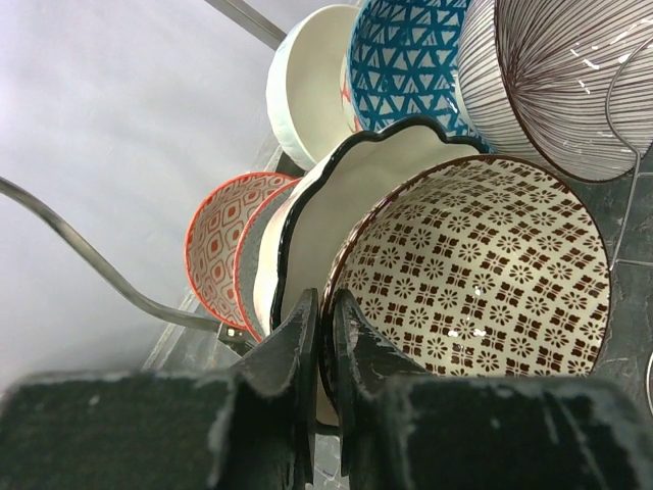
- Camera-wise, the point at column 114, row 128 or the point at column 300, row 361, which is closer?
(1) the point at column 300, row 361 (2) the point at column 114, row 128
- 1
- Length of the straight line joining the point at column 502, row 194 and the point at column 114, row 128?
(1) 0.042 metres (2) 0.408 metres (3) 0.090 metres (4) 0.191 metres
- 2
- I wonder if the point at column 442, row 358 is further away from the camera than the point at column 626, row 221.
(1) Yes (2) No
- 2
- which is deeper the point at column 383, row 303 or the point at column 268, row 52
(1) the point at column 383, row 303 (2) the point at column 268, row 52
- 2
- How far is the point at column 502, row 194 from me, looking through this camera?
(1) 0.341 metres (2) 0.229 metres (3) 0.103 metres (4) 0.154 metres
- 4
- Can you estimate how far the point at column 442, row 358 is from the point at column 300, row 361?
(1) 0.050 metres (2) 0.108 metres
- 2
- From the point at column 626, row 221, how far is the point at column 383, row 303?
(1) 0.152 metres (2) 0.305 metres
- 1
